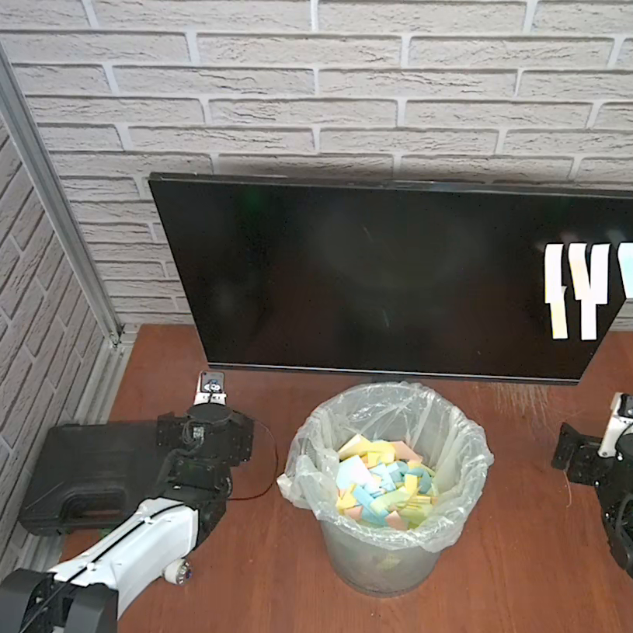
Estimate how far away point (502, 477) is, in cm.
100.6
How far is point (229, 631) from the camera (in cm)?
84.1
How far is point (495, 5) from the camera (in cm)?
78.3
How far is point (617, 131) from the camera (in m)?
0.923
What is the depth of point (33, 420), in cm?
97.1
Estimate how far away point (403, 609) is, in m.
0.859
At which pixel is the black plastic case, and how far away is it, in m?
(83, 469), 0.932 m
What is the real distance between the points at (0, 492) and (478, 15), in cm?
100.6
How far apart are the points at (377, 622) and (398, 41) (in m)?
0.862
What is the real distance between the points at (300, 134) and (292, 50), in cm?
13.2
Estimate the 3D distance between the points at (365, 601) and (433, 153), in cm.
73.8
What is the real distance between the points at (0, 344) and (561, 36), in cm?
95.8
